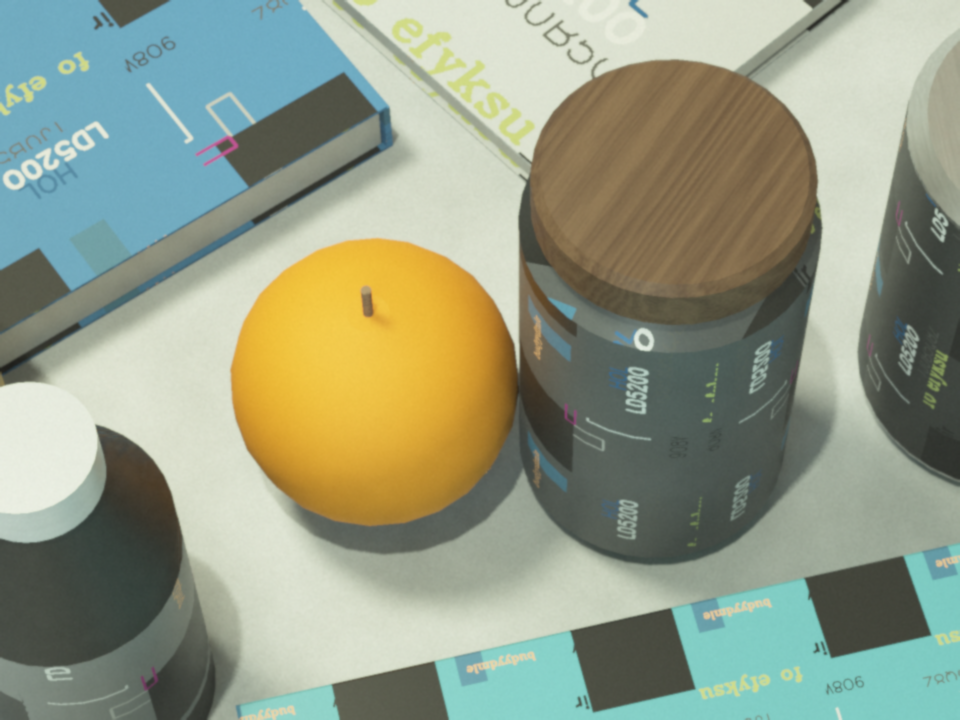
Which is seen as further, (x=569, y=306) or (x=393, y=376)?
(x=393, y=376)

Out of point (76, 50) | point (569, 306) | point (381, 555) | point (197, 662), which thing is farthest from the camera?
point (76, 50)

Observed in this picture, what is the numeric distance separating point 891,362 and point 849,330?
44 mm

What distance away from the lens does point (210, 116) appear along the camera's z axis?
2.299ft

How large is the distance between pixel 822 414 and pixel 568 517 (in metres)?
0.075

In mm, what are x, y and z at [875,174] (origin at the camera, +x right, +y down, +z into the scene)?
(106, -50, 711)

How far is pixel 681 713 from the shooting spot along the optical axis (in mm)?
574

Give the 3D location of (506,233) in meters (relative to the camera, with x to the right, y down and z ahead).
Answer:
(0.007, -0.033, 0.704)

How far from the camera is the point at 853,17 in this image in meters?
0.738

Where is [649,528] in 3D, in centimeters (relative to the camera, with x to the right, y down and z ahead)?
(4.1, 4.0, 63.5)

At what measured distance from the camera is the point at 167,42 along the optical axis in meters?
0.713

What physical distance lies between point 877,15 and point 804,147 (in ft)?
0.608

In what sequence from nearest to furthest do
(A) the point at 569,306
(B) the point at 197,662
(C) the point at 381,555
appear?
(A) the point at 569,306 < (B) the point at 197,662 < (C) the point at 381,555

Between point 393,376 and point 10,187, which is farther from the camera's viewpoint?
point 10,187

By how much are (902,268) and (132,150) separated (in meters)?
0.208

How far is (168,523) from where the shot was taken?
0.565m

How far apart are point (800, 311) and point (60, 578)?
0.169m

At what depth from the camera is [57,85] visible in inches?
27.82

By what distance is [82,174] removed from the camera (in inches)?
27.25

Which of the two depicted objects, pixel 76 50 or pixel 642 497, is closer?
pixel 642 497

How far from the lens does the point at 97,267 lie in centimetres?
67.8

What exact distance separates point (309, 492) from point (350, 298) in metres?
0.047

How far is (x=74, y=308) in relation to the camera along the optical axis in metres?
0.685
